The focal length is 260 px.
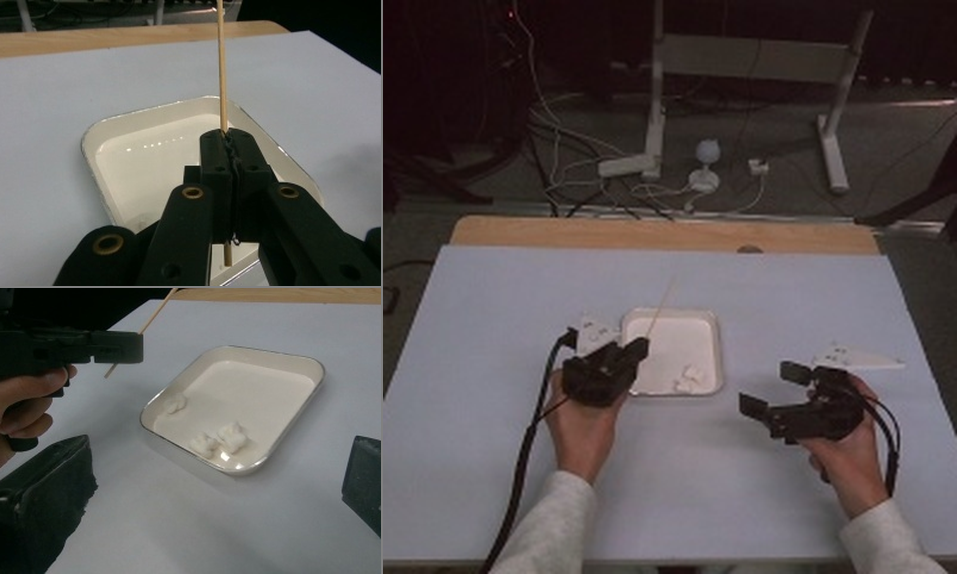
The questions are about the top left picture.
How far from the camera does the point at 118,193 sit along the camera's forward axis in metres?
0.19

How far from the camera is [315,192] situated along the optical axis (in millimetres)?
199

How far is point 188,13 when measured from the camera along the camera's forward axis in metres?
2.07

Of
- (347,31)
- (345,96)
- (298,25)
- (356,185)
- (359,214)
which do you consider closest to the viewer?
(359,214)

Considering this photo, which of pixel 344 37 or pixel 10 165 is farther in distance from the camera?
pixel 344 37

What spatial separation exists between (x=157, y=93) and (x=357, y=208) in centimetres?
21.9

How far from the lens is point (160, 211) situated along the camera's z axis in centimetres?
18.3

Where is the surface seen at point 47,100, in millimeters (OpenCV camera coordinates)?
(-132, -39, 243)

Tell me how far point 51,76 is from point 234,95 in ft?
0.64

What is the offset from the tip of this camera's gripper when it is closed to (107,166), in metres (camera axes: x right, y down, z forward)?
(-0.077, 0.010, 0.088)

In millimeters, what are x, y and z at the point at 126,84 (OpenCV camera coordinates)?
(-68, -63, 280)

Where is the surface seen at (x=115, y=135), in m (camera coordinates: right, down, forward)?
(-0.063, -0.006, 0.220)

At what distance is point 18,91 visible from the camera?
24.5cm

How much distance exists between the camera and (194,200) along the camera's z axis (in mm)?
70

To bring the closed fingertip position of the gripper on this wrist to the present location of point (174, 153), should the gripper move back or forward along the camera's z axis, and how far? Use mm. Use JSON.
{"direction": "forward", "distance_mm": 109}

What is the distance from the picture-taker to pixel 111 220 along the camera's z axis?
0.516 ft

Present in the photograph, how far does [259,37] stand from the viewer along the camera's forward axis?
1.418 ft

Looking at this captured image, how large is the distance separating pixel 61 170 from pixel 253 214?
0.16m

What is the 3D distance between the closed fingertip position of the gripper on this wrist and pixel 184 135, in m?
0.13

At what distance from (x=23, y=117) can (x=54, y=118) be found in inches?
0.94

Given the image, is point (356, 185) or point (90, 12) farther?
point (90, 12)

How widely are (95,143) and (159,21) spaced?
1.66 meters

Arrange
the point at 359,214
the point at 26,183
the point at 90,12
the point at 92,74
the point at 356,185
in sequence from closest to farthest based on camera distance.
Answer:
1. the point at 26,183
2. the point at 359,214
3. the point at 356,185
4. the point at 92,74
5. the point at 90,12

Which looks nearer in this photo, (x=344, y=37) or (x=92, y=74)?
(x=92, y=74)

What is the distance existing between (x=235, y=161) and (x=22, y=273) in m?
0.14

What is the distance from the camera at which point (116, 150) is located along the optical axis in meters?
0.21

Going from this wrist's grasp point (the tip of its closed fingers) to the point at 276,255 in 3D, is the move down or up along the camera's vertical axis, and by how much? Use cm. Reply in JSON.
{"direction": "down", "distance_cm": 2.3}
